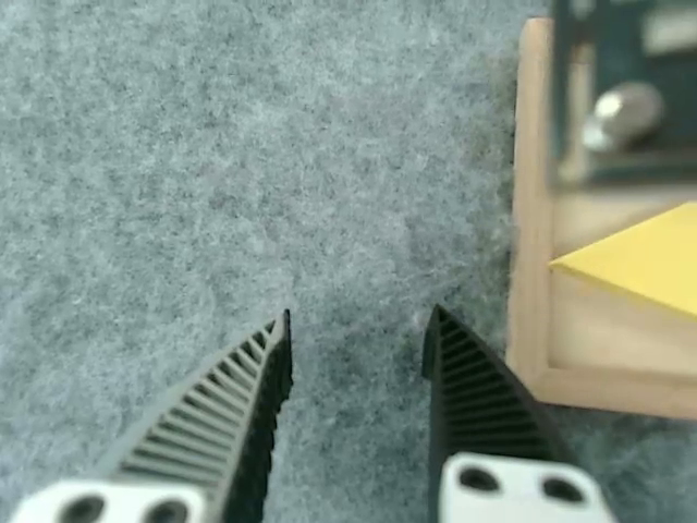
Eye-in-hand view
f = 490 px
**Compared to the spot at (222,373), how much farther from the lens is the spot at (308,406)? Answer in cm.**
4.0

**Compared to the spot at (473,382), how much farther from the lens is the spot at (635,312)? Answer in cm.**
4.2

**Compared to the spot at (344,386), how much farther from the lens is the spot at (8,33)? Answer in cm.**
2.4

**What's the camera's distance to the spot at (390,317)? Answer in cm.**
15.0

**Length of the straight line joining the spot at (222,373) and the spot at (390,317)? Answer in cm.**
6.0

